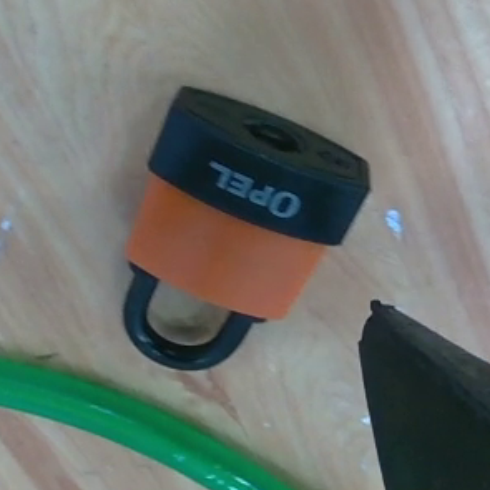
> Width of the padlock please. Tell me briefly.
Somewhere near 4cm.
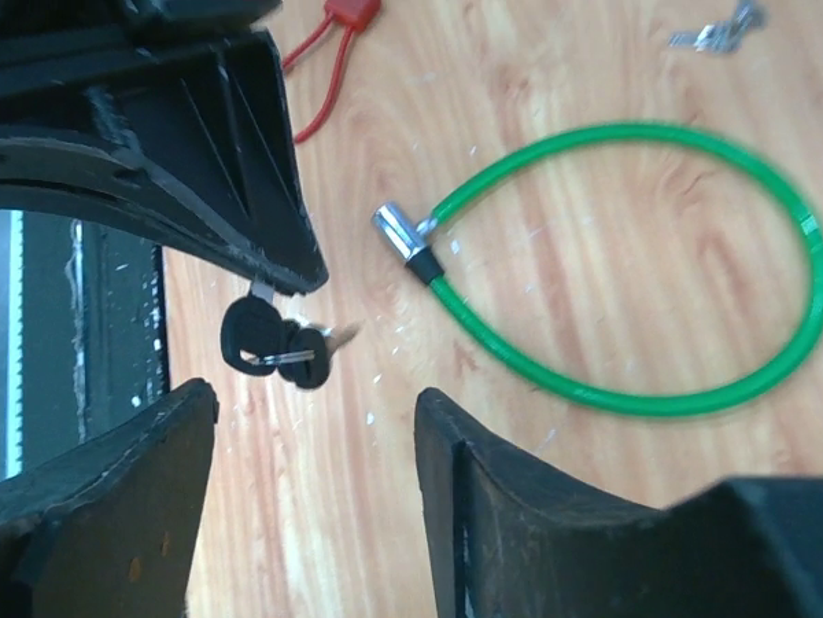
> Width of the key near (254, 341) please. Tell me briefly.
Somewhere near 2cm.
